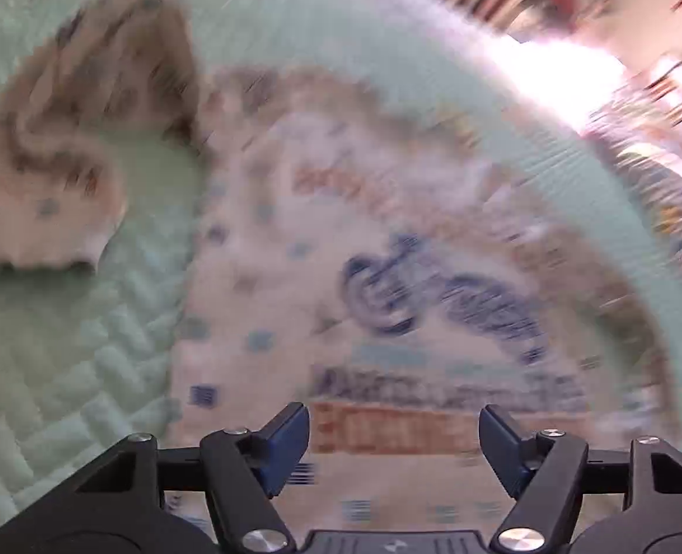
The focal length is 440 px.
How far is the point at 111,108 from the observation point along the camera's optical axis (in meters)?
0.213

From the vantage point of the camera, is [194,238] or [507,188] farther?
[507,188]

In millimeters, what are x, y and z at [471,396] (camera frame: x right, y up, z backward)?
(69, -64, -222)

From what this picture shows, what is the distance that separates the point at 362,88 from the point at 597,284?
28.7 centimetres

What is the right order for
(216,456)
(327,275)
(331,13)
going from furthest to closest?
(331,13)
(327,275)
(216,456)

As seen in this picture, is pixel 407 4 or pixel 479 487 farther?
pixel 407 4

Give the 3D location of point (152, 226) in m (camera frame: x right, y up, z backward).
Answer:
(-0.091, 0.025, -0.196)

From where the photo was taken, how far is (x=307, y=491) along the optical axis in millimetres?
157

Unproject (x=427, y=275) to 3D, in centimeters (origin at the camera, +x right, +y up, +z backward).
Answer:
(5.2, 0.1, -26.1)

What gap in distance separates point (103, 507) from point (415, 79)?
19.17 inches

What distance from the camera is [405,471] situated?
18.1 cm

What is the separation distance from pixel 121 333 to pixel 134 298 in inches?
0.68

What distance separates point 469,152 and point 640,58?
2.231 metres

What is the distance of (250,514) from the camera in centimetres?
6.6

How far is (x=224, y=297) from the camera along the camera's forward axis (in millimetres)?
191

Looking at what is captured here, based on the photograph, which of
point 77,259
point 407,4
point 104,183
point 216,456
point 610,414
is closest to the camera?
point 216,456

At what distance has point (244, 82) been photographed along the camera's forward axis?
0.974ft

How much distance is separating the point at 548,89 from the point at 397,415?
2.948ft

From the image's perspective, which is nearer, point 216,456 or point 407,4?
point 216,456

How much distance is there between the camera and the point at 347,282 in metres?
0.227

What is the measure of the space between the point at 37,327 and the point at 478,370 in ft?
0.727

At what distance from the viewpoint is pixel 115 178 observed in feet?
0.625

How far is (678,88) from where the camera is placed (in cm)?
139.8
